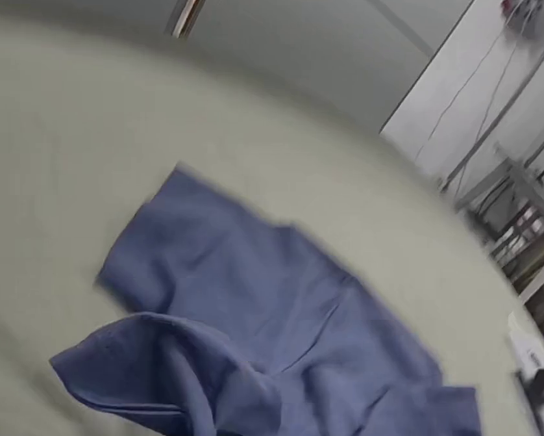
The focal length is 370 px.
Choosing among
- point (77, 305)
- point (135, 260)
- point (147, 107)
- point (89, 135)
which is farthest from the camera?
point (147, 107)

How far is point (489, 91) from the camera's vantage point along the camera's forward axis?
2.057 m

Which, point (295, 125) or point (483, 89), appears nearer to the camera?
point (295, 125)

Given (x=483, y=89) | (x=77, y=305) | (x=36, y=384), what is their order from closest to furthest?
(x=36, y=384), (x=77, y=305), (x=483, y=89)

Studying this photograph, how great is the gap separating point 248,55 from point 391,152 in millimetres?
663

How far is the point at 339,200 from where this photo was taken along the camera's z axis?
54.1 cm

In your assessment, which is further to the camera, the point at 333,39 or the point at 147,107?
the point at 333,39

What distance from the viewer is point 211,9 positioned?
3.924 feet

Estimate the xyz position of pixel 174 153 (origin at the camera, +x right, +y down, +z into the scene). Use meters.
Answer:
(-0.100, -0.069, 0.375)

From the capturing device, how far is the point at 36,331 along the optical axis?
16.1 centimetres

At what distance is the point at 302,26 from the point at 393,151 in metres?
0.626

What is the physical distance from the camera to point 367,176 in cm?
73.7

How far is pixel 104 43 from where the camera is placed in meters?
0.542

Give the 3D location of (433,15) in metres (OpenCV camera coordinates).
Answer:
(0.813, -1.001, 1.563)

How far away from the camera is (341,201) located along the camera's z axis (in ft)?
1.782

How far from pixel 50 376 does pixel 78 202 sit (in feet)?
0.462

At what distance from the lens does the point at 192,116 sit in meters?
0.473

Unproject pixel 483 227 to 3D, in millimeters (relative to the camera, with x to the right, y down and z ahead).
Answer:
(1056, 11, 1670)

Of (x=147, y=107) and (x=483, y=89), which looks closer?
(x=147, y=107)

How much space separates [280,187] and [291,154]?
0.414 feet

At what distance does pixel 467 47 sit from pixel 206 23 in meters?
1.771

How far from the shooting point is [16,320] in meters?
0.158

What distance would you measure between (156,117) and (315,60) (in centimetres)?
127.7
